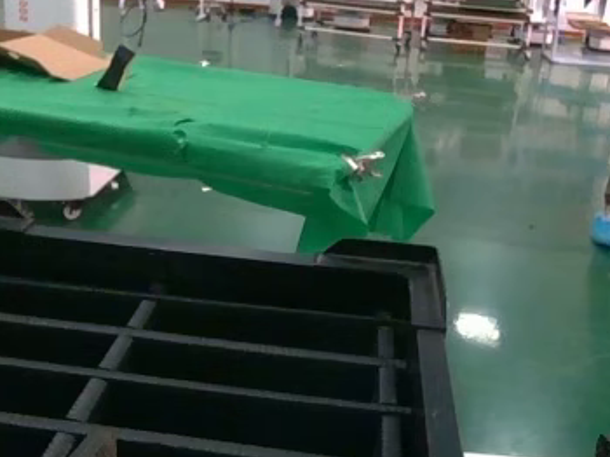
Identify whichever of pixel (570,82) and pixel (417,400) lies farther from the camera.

pixel (570,82)

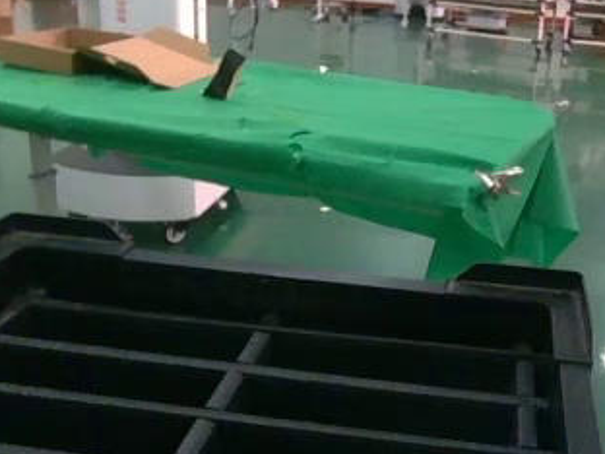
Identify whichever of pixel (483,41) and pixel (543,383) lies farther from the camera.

pixel (483,41)

